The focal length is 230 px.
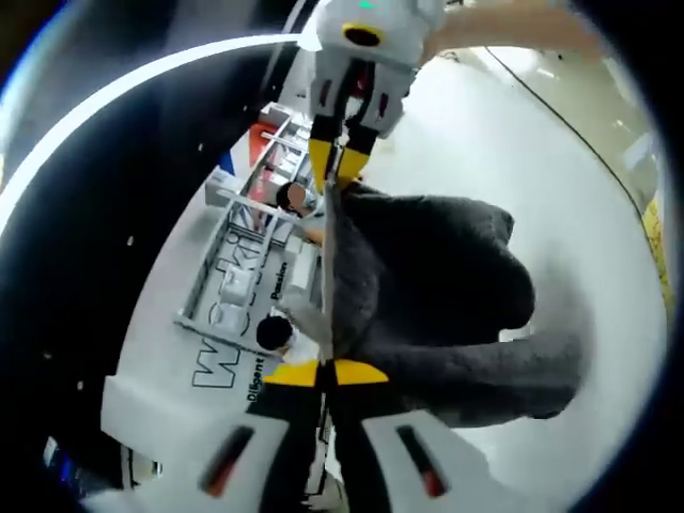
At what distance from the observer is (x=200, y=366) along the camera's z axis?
213.8 cm

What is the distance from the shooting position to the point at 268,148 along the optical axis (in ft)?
11.613

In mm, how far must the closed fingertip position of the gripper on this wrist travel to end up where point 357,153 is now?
150

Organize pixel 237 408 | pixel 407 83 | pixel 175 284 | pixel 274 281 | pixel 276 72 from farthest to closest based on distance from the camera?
pixel 276 72, pixel 274 281, pixel 175 284, pixel 237 408, pixel 407 83

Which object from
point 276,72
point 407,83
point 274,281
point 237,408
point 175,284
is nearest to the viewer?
point 407,83

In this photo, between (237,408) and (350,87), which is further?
(237,408)

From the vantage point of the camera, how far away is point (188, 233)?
2921mm

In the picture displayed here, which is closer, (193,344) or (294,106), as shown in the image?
(193,344)

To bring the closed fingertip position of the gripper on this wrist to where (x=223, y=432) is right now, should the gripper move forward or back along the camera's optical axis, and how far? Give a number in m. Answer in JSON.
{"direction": "back", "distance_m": 0.079}

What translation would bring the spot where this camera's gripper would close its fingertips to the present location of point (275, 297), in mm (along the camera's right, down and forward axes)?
(-859, 526, 2980)

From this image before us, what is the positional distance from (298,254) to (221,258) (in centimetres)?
127.1

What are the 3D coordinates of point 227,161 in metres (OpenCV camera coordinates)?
(-2.239, -1.969, 3.965)

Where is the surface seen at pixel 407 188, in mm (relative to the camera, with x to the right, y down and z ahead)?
(352, -334, 1022)

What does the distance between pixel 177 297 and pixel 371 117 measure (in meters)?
3.171

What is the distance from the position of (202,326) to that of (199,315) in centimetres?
75.3

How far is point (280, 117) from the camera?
4.560 meters

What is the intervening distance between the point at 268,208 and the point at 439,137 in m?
2.373

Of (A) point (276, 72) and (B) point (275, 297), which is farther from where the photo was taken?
(A) point (276, 72)

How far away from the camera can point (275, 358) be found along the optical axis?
8.623ft

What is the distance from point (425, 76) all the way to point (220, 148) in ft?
12.756

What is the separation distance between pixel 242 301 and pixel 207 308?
82.8 centimetres

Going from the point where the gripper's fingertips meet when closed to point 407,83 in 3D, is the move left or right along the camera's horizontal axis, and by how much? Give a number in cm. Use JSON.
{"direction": "right", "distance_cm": 6.3}

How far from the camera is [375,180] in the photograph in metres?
1.455

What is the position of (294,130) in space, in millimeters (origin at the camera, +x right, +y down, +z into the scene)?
(-951, -2925, 4569)

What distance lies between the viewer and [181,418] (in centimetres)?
159.9

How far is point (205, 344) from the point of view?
7.595 ft

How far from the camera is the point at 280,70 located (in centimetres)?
433.3
